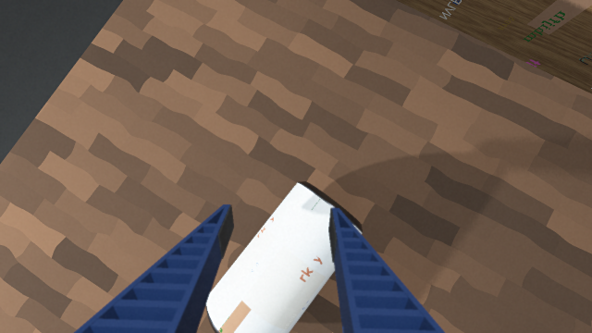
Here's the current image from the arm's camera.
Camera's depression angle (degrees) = 81
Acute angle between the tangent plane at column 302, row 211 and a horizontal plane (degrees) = 29
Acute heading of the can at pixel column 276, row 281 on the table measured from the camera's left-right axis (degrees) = 52
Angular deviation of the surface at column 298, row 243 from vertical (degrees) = 83
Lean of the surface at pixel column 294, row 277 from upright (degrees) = 77
